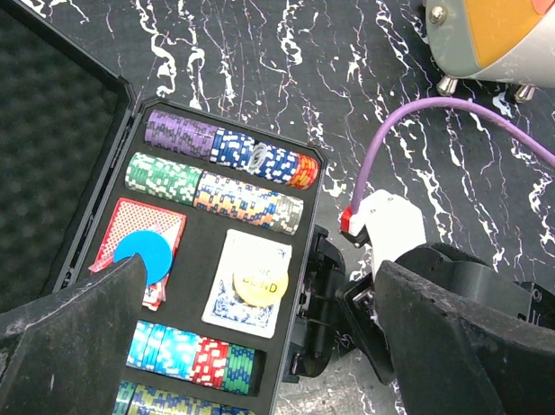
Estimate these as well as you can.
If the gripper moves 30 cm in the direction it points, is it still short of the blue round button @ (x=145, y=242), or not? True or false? false
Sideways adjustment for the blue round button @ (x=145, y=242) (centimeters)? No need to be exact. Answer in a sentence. The side offset from the fingertips to the blue round button @ (x=145, y=242) works out to 10 cm left.
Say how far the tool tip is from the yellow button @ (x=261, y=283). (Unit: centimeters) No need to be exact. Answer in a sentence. Measured from the fingertips, the yellow button @ (x=261, y=283) is 21 cm away.
